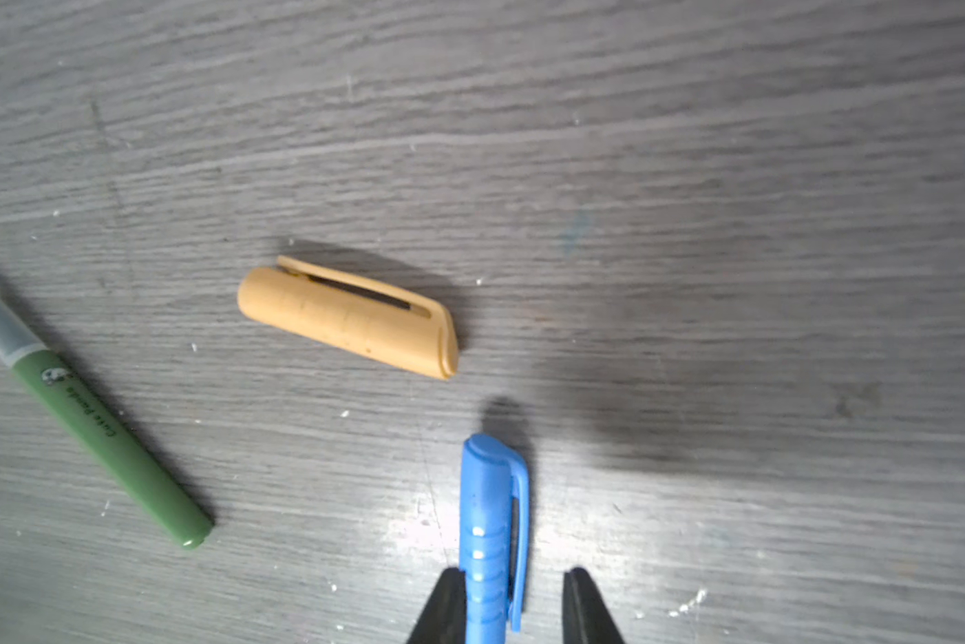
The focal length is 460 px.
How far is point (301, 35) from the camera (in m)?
0.112
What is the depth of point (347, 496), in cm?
13.8
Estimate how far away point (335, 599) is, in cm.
14.9
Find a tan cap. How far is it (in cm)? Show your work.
Pixel: (347, 322)
Edge pixels: (245, 276), (458, 347)
Size in pixels = sqrt((458 - 245)**2 + (347 - 276)**2) = 225 px
Actual size ~ 5.8 cm
Depth = focal length * actual size / size in pixels = 460 * 5.8 / 225 = 11.9 cm
